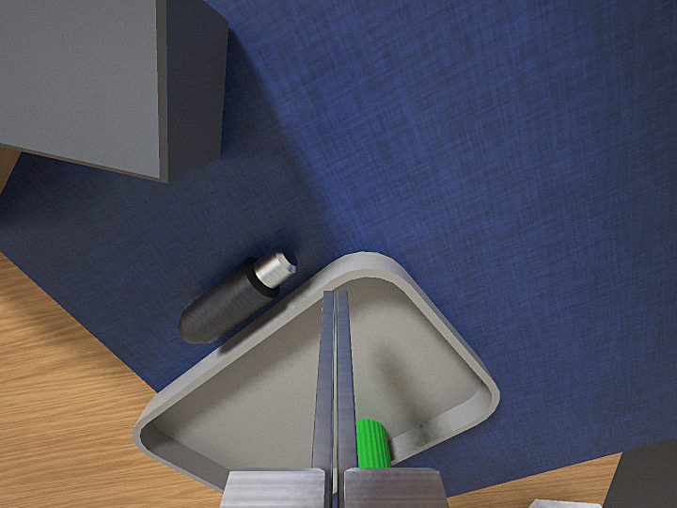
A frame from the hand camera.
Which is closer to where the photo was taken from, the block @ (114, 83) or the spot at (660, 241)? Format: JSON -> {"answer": "block @ (114, 83)"}
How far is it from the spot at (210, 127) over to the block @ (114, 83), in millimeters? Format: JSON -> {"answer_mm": 29}
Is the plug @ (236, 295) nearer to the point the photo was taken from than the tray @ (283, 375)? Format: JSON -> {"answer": true}
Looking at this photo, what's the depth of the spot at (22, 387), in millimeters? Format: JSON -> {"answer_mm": 150}
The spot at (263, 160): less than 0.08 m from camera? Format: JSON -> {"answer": false}
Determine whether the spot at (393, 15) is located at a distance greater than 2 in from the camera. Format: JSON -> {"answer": true}
